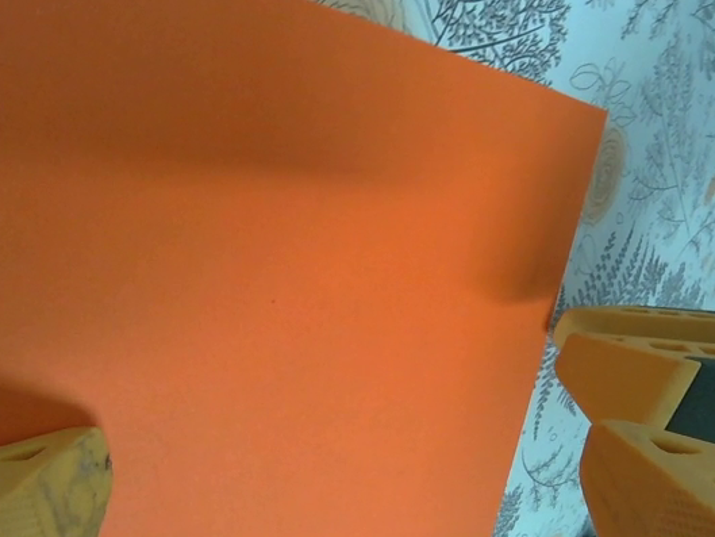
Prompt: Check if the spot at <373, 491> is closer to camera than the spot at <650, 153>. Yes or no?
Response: Yes

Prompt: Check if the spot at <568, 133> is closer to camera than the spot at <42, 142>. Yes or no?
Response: No

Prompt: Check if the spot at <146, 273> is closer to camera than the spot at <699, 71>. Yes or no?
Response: Yes

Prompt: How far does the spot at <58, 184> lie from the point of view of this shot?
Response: About 76 millimeters

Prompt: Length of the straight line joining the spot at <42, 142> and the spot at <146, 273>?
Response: About 27 millimeters

